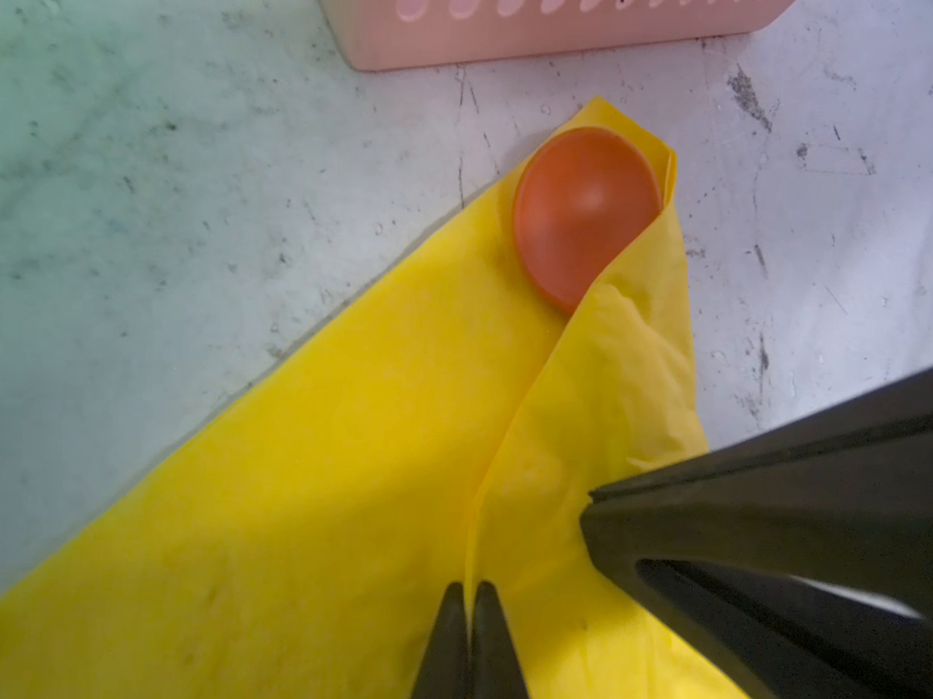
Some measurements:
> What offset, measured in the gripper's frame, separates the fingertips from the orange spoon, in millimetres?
35 millimeters to the right, 74 millimeters up, 67 millimeters forward.
